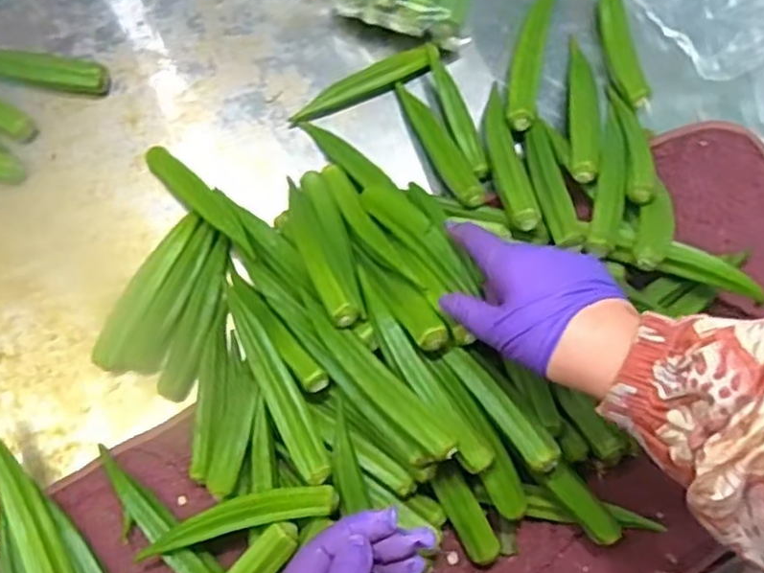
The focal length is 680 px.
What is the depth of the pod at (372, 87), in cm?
55.8
